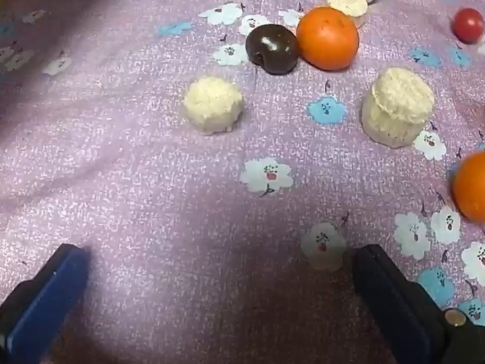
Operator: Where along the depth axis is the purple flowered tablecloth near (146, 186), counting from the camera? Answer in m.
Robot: Approximately 0.125 m.
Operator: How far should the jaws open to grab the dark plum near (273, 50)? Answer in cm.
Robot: 2.6 cm
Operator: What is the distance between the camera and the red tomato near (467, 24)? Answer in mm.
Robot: 178 mm, roughly.
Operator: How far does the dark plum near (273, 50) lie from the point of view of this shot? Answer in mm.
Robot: I'd estimate 150 mm.
